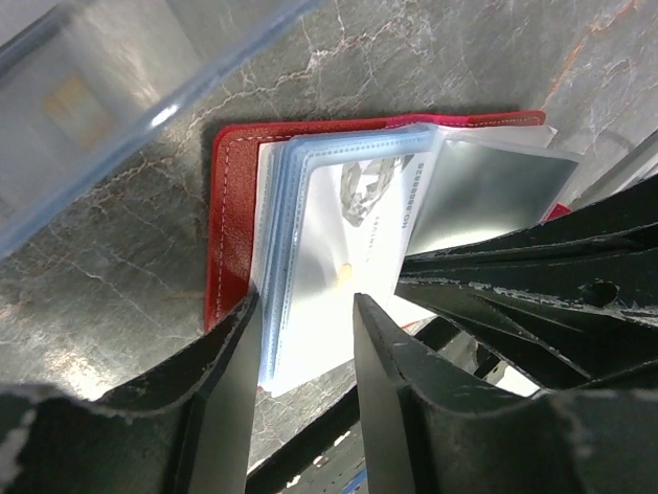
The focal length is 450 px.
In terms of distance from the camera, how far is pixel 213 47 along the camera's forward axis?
106mm

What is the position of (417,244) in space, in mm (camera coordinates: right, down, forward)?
(35, -1, 180)

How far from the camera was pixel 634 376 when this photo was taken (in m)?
0.14

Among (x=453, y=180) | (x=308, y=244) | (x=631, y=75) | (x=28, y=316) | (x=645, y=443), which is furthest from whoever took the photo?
(x=631, y=75)

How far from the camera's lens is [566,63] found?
0.21 m

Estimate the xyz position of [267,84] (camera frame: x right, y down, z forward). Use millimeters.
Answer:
(-16, -43, 119)

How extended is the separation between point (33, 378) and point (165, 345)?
0.04 metres

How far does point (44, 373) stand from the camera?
0.387 ft

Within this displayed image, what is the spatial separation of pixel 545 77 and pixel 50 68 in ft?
0.64

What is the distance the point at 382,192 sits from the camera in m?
0.15

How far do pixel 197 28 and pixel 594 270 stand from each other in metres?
0.13

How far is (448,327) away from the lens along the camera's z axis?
0.915 feet

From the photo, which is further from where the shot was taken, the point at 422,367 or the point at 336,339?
the point at 336,339

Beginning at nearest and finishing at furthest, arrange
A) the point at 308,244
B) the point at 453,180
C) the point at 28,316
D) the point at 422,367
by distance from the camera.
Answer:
the point at 422,367 < the point at 28,316 < the point at 308,244 < the point at 453,180

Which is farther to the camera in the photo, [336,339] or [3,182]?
[336,339]

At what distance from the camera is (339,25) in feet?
0.41

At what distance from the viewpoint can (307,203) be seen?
0.428 feet

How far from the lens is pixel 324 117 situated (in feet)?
0.45

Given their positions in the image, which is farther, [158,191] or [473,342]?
[473,342]

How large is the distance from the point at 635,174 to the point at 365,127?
0.932 feet

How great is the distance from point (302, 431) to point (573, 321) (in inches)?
5.73

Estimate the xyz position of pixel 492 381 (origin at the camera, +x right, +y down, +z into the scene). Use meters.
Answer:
(0.120, 0.099, 0.338)

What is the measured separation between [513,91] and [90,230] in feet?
0.56
